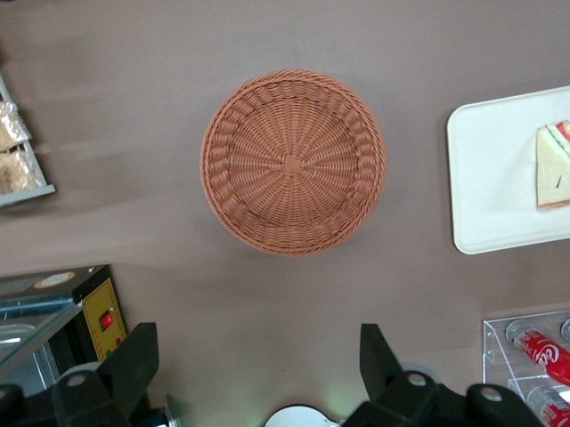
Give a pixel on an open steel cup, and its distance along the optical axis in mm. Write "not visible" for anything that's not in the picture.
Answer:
not visible
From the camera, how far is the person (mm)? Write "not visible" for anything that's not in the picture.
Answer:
not visible
